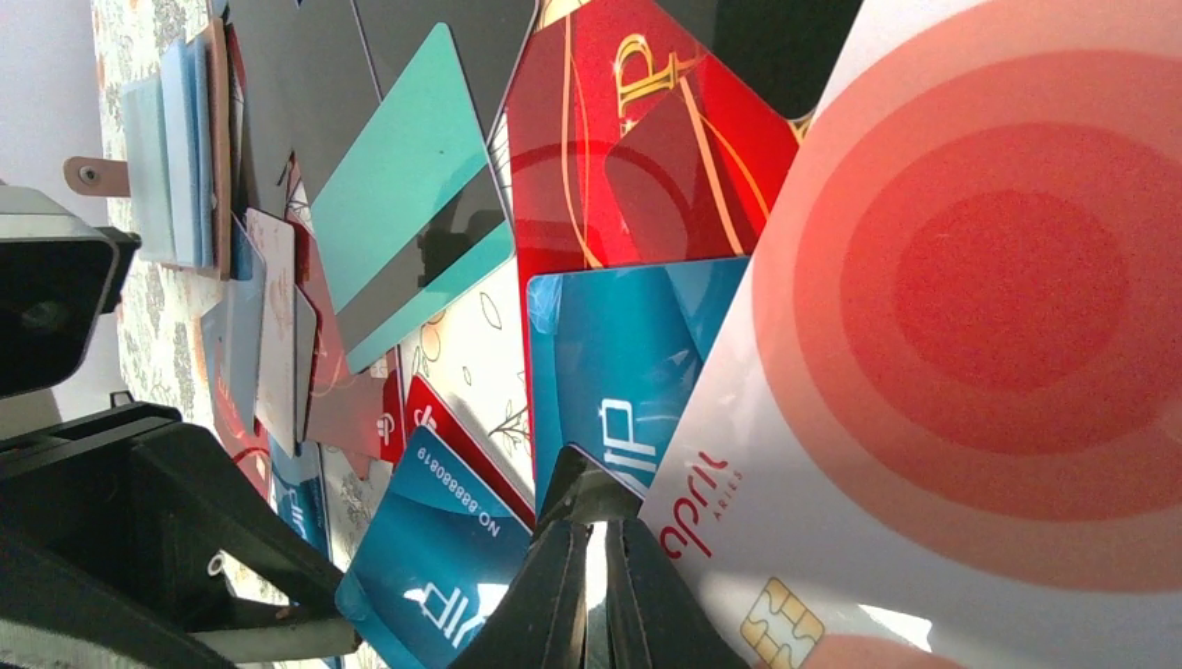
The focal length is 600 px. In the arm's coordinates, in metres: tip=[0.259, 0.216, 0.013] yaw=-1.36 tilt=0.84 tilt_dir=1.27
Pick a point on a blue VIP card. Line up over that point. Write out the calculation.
Blue VIP card: at (626, 324)
Spot straight below the gripper: (617, 547)
Gap right in the picture ≈ 0.002 m
Gap up in the picture ≈ 0.036 m
Picture right, in the arm's axes = (cos(yaw), sin(yaw)) = (cos(-1.36), sin(-1.36)) = (0.209, -0.978)
Picture up, in the arm's axes = (-sin(yaw), cos(yaw)) = (0.978, 0.209)
Move = gap right × picture right + gap up × picture up = 0.002 × (0.209, -0.978) + 0.036 × (0.978, 0.209) = (0.036, 0.006) m
Target = tip + move = (0.259, 0.216) + (0.036, 0.006) = (0.295, 0.222) m
Length of the move = √(0.036² + 0.006²) = 0.036 m
Lined up to begin with (within 0.02 m)? 0.036 ≥ 0.02, so no
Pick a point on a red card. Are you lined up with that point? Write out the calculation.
Red card: at (428, 411)
Spot straight below the gripper: (617, 547)
Gap right in the picture ≈ -0.067 m
Gap up in the picture ≈ 0.013 m
Picture right, in the arm's axes = (cos(yaw), sin(yaw)) = (cos(-1.36), sin(-1.36)) = (0.209, -0.978)
Picture up, in the arm's axes = (-sin(yaw), cos(yaw)) = (0.978, 0.209)
Move = gap right × picture right + gap up × picture up = -0.067 × (0.209, -0.978) + 0.013 × (0.978, 0.209) = (-0.001, 0.068) m
Target = tip + move = (0.259, 0.216) + (-0.001, 0.068) = (0.258, 0.284) m
Length of the move = √((-0.001)² + 0.068²) = 0.068 m
Lined up (within 0.02 m)? 0.068 ≥ 0.02, so no
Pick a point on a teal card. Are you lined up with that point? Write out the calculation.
Teal card: at (407, 212)
Spot straight below the gripper: (617, 547)
Gap right in the picture ≈ -0.070 m
Gap up in the picture ≈ 0.062 m
Picture right, in the arm's axes = (cos(yaw), sin(yaw)) = (cos(-1.36), sin(-1.36)) = (0.209, -0.978)
Picture up, in the arm's axes = (-sin(yaw), cos(yaw)) = (0.978, 0.209)
Move = gap right × picture right + gap up × picture up = -0.070 × (0.209, -0.978) + 0.062 × (0.978, 0.209) = (0.046, 0.081) m
Target = tip + move = (0.259, 0.216) + (0.046, 0.081) = (0.305, 0.297) m
Length of the move = √(0.046² + 0.081²) = 0.093 m
Lined up (within 0.02 m)? 0.093 ≥ 0.02, so no
